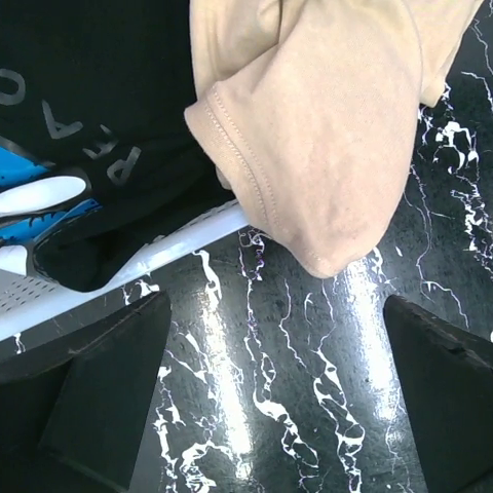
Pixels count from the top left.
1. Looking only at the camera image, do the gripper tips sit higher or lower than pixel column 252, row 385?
higher
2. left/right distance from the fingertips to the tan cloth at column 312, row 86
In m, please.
0.017 meters to the right
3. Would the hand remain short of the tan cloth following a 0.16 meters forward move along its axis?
nope
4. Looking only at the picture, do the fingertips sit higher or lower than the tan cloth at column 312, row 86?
lower
